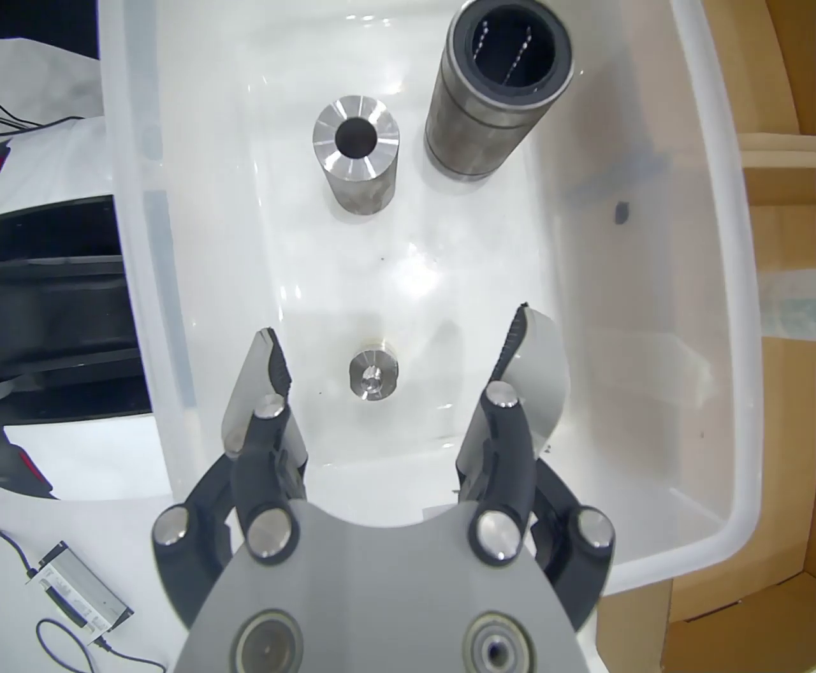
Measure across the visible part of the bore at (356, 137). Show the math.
Physical size: about 1.8 cm
Edge pixels: (341, 153), (370, 123)
Size in pixels = sqrt((370 - 341)^2 + (153 - 123)^2) = 42 px
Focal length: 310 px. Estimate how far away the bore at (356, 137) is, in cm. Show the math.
Depth = focal length * physical size / size in pixels = 310 * 1.8 / 42 = 13.3 cm
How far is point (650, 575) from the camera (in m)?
0.10
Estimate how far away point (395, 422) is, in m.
0.19
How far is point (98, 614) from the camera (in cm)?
42.1
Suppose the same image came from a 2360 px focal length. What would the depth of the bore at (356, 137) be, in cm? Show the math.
Depth = focal length * physical size / size in pixels = 2360 * 1.8 / 42 = 101.1 cm
